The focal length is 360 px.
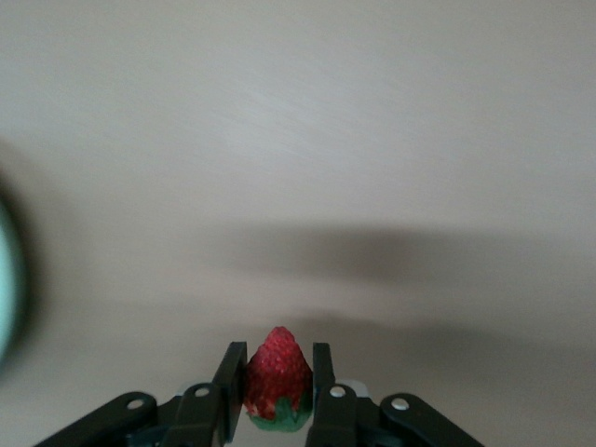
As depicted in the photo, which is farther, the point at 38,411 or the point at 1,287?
the point at 38,411

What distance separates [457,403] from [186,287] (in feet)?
0.599

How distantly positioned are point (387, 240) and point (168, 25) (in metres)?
0.180

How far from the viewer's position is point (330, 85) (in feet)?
0.671

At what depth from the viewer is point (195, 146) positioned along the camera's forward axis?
0.710 feet

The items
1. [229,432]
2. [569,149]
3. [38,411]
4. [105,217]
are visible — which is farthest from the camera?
[38,411]

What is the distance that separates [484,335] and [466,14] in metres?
0.182

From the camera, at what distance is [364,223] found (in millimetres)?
212

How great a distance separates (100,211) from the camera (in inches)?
8.93

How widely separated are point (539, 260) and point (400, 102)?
120 mm

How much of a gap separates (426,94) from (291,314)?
0.150 m

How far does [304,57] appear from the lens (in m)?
0.204

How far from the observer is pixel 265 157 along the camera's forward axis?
0.213m

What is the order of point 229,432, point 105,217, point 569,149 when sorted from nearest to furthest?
1. point 229,432
2. point 569,149
3. point 105,217

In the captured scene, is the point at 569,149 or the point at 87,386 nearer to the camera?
the point at 569,149

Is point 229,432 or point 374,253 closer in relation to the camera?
point 229,432

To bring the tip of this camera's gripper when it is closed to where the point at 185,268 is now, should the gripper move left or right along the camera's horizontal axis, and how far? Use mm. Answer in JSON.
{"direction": "left", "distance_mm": 62}

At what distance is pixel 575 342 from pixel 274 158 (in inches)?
8.11

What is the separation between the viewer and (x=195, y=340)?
23.1cm

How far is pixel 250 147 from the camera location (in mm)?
213

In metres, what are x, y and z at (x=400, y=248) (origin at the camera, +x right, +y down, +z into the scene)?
(0.059, 0.012, 0.212)

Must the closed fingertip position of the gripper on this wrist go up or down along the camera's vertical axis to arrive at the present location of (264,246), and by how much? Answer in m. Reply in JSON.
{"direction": "up", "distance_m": 0.051}

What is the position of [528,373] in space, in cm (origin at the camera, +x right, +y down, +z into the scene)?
(13.6, 8.7, 21.3)

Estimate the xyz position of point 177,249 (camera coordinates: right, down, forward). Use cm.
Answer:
(-7.7, 1.3, 22.5)

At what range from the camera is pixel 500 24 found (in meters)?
0.192

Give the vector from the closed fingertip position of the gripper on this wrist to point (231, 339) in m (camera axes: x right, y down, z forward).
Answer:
(-0.034, 0.009, 0.064)

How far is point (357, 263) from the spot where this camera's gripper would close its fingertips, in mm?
79
